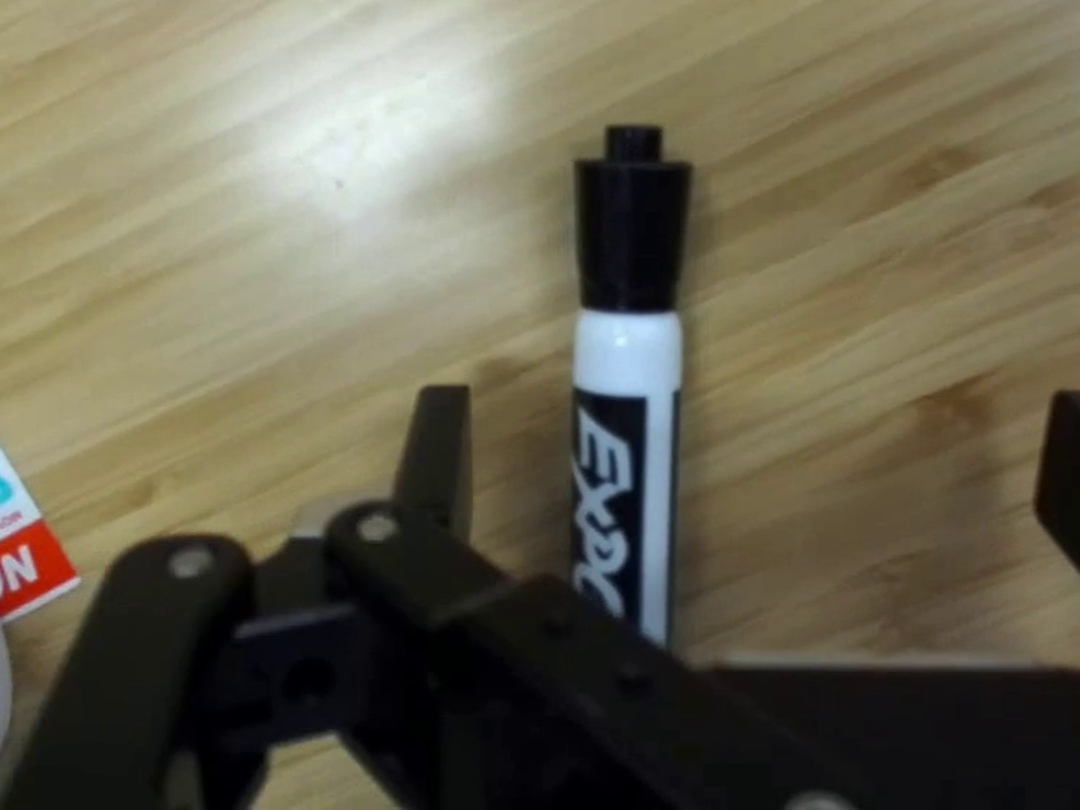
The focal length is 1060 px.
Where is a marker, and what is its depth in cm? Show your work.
Position in the image: (632, 186)
Opposite edges: (574, 385), (679, 386)
Apparent size = √((679 - 574)² + (386 - 385)²) = 105 px
Actual size ≈ 1.6 cm
Distance = focal length · actual size / apparent size = 1060 · 1.6 / 105 = 16.2 cm
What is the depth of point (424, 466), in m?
0.131
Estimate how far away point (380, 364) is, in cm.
17.5
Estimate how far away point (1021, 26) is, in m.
0.162
